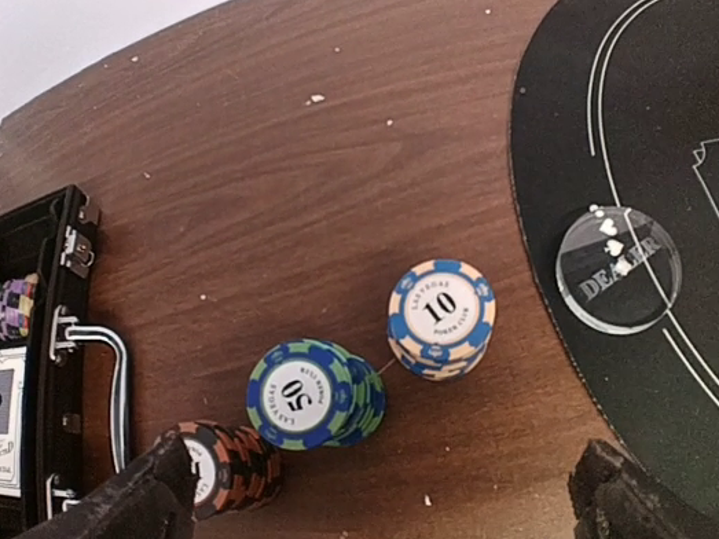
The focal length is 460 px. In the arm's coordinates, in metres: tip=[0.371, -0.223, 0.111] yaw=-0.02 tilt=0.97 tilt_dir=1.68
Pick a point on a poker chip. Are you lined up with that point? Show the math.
Poker chip: pixel (443, 305)
Going straight down, the gripper lands at: (422, 476)
Error right in the picture ≈ 0.013 m
Error up in the picture ≈ 0.062 m
Picture right, in the arm's axes = (cos(yaw), sin(yaw)) = (cos(-0.02), sin(-0.02)) = (1.000, -0.020)
Picture up, in the arm's axes = (-sin(yaw), cos(yaw)) = (0.020, 1.000)
Move = error right · picture right + error up · picture up = 0.013 · (1.000, -0.020) + 0.062 · (0.020, 1.000) = (0.014, 0.062) m
Goal = tip + move = (0.371, -0.223) + (0.014, 0.062) = (0.385, -0.161) m
Length of the move = √(0.014² + 0.062²) = 0.064 m
Lined up (within 0.02 m)? 0.064 ≥ 0.02, so no
